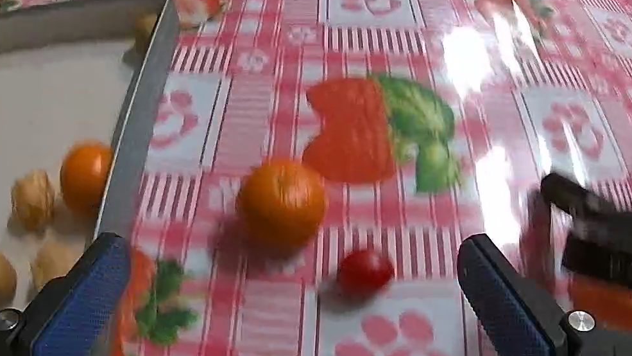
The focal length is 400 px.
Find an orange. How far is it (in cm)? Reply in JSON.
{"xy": [281, 202], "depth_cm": 15.3}
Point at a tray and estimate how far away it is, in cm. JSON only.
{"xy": [136, 126], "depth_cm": 18.8}
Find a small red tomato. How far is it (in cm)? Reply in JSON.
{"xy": [365, 269], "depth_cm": 14.8}
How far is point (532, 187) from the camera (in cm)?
18.5
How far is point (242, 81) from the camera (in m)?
0.238
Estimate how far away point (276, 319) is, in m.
0.152
